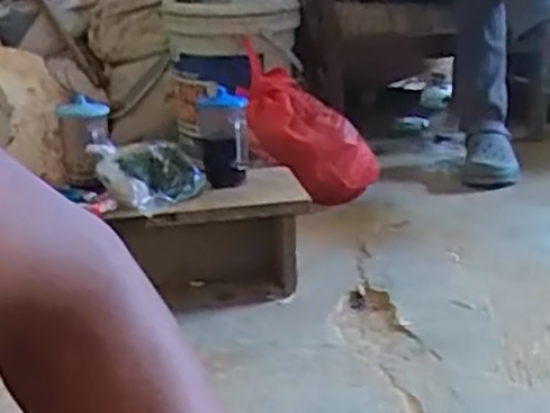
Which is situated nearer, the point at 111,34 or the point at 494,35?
the point at 494,35

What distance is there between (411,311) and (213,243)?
0.31 metres

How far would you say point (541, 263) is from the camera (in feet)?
3.99

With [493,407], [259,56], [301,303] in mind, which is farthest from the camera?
[259,56]

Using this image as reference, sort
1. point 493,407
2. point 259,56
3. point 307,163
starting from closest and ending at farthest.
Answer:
point 493,407
point 307,163
point 259,56

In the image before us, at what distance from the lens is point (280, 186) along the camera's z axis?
1.25 meters

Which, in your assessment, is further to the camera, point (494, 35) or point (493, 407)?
point (494, 35)

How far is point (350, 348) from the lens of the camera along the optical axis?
3.420 ft

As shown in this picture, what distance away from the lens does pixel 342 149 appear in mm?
1533

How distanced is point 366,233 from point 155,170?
1.306ft

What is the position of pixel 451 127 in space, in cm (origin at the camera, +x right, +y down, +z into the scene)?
(42.7, -19.0, 192.5)

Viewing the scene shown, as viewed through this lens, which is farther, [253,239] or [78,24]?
[78,24]

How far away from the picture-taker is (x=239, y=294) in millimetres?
1251

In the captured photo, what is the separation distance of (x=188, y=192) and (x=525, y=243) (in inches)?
21.88

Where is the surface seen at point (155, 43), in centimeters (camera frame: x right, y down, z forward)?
(-29.2, -39.9, 197.6)

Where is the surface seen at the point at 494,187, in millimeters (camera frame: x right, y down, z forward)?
(435, -38, 1576)

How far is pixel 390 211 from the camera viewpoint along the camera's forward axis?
1464mm

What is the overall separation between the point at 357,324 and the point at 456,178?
2.282ft

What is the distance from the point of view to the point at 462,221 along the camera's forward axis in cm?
143.2

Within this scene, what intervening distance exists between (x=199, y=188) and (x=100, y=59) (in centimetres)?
101.9

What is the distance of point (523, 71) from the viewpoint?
5.868 feet

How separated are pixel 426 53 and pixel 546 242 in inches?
26.74

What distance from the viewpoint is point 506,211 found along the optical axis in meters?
1.46
